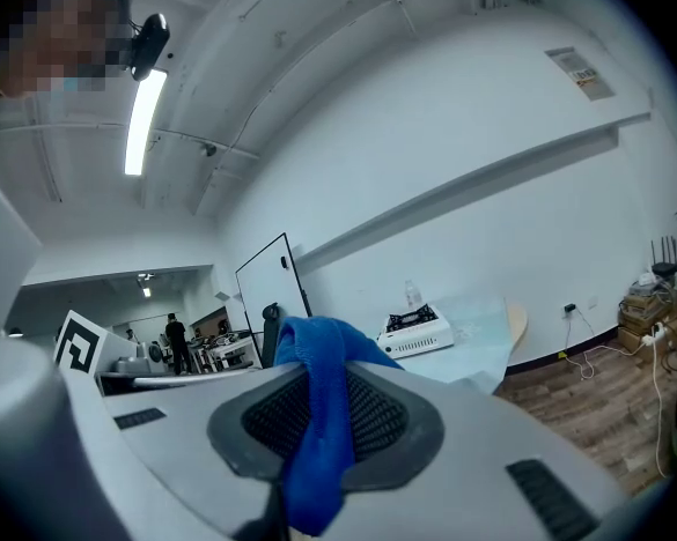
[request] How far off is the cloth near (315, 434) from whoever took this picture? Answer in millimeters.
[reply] Roughly 81 millimeters
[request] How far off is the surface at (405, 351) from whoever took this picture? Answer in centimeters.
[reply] Roughly 55.5 centimeters
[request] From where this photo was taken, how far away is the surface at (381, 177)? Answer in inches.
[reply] Roughly 47.3 inches
